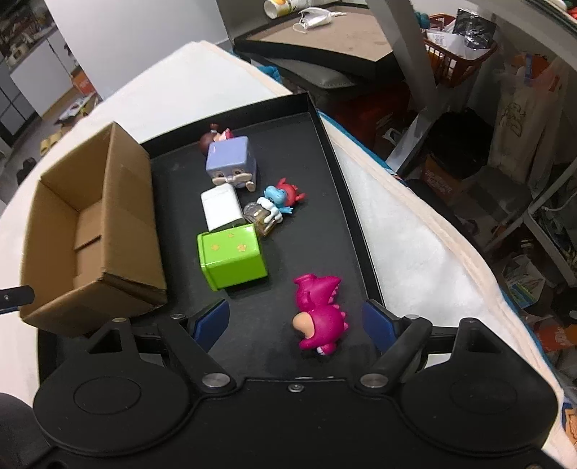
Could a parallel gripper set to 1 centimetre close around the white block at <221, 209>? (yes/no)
No
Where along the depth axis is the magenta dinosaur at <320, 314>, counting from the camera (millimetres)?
Around 201 millimetres
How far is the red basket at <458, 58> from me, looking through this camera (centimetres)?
Around 29.8 centimetres
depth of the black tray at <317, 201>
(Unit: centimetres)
Around 27.4 centimetres
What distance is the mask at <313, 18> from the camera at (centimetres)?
Around 51.9 centimetres
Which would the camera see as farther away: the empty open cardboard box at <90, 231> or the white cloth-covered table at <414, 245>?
The empty open cardboard box
